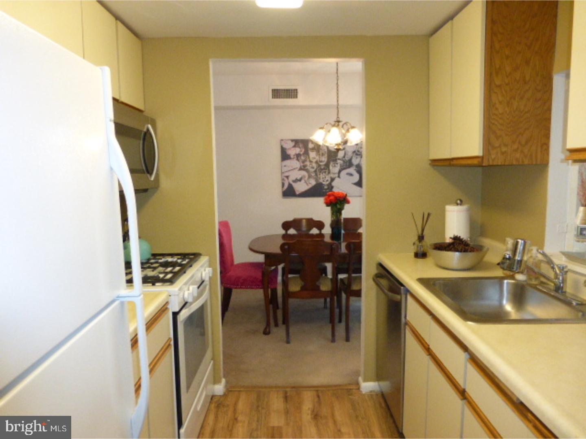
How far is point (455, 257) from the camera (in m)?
2.186
